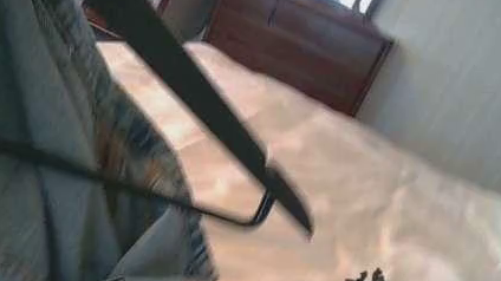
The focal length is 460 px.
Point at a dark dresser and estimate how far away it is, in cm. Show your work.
Position in the image: (299, 39)
Edge pixels: (217, 0), (375, 75)
Span in pixels = √((375 - 217)² + (75 - 0)²) = 175 px
Real span ≈ 112.1 cm
Depth = focal length × real span / span in pixels = 460 × 112.1 / 175 = 294.7 cm
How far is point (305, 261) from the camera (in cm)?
62.4
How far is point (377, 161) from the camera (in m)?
1.234
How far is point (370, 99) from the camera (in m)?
3.260
